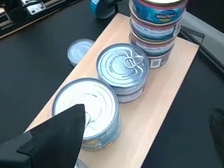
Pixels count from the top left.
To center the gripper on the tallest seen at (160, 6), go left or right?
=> Right.
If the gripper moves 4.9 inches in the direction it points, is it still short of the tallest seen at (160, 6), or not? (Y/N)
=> Y.
